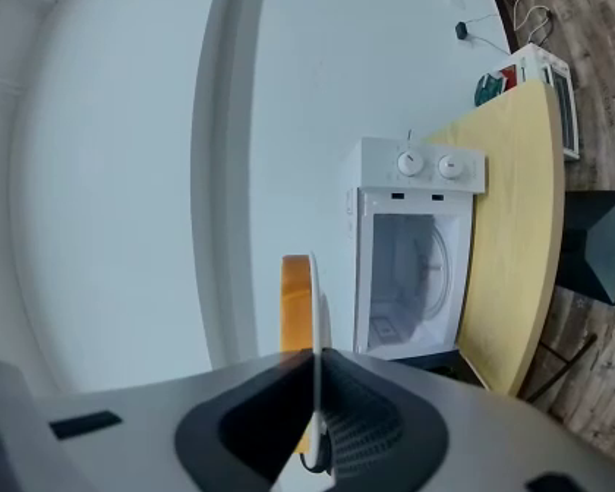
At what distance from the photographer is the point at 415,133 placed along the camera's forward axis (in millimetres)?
752

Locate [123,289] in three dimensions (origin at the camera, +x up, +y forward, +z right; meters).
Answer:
(-0.189, 0.808, -0.801)

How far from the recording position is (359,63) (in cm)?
72.3

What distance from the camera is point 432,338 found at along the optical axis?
450 mm

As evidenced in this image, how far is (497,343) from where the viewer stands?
1.033 ft

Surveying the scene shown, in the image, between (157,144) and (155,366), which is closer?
(157,144)

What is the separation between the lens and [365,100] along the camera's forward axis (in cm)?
74.9

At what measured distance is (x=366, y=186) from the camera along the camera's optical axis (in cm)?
34.5

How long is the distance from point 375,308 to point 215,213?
714 millimetres

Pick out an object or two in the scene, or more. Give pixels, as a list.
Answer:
- plate (315,322)
- bread (296,300)

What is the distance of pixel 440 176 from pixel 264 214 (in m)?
0.66

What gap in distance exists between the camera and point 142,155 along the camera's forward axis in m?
0.70

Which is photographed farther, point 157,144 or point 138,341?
point 138,341

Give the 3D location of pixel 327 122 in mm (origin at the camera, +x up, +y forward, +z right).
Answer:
(474, 778, 73)

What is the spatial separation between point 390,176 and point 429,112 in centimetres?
67.7

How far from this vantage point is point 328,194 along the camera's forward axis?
82.3 centimetres

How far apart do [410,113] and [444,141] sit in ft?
1.25

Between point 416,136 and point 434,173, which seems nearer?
point 434,173
